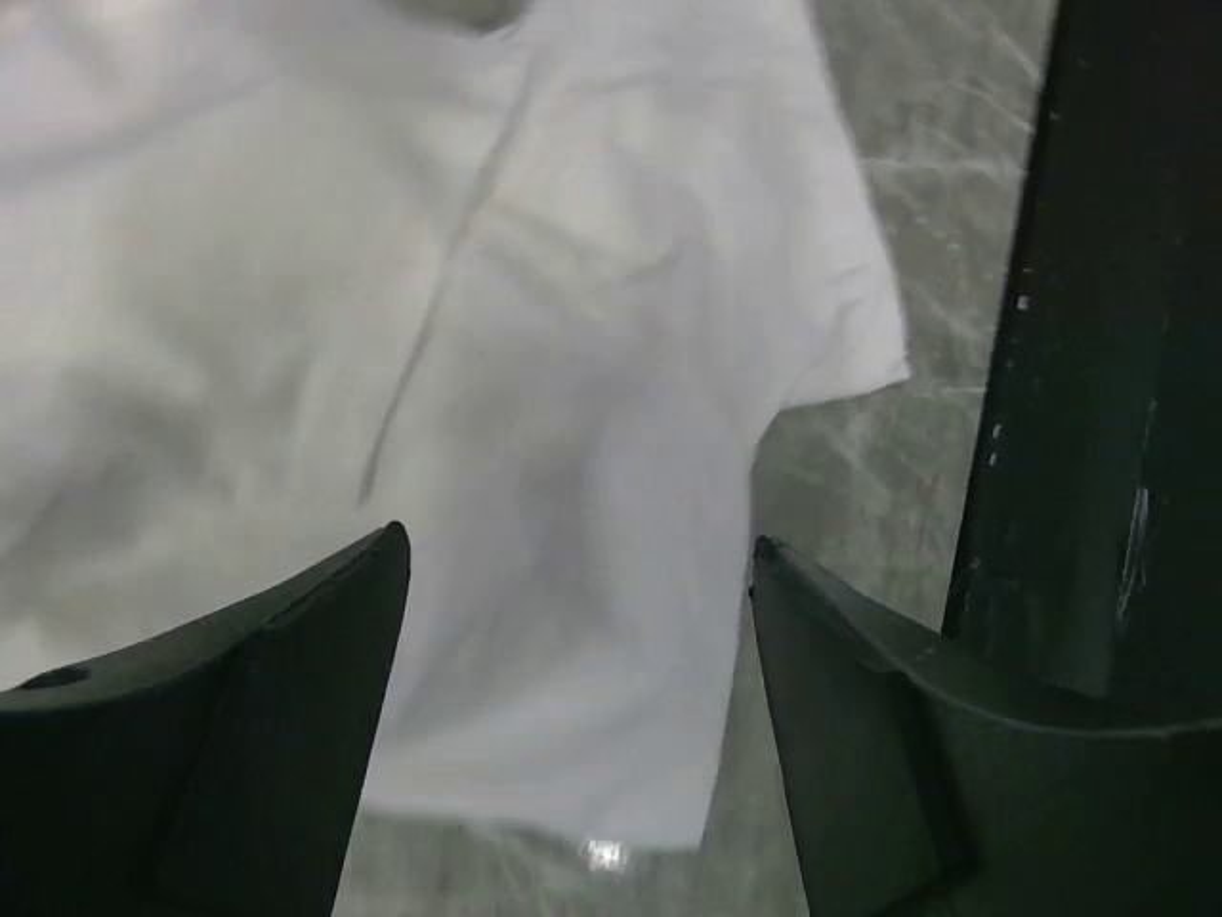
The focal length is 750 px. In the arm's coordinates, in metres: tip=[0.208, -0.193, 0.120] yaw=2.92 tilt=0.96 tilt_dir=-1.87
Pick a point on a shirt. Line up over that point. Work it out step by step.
Shirt: pixel (478, 344)
Where the gripper would land: (558, 538)
Error right in the image ≈ -0.029 m
Error up in the image ≈ 0.067 m
Image right, in the arm's axes = (cos(yaw), sin(yaw)) = (cos(2.92), sin(2.92)) = (-0.976, 0.220)
Image up, in the arm's axes = (-sin(yaw), cos(yaw)) = (-0.220, -0.976)
Move = error right * image right + error up * image up = -0.029 * (-0.976, 0.220) + 0.067 * (-0.220, -0.976) = (0.014, -0.072) m
Goal = tip + move = (0.208, -0.193) + (0.014, -0.072) = (0.222, -0.265) m
Distance to move = sqrt(0.014^2 + (-0.072)^2) = 0.073 m
Lined up already (within 0.02 m)? 0.073 >= 0.02, so no
